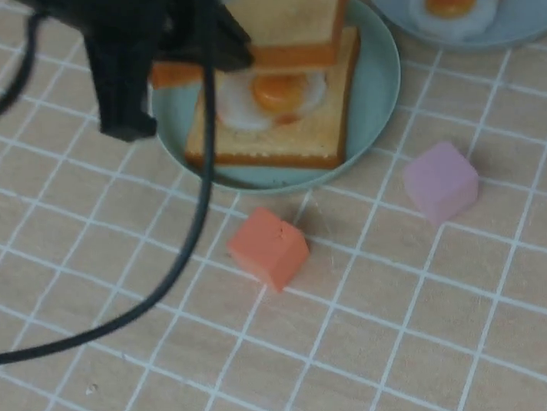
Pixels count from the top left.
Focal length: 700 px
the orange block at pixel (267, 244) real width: 47 mm
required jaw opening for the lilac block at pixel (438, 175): 43 mm
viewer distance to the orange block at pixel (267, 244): 441 mm
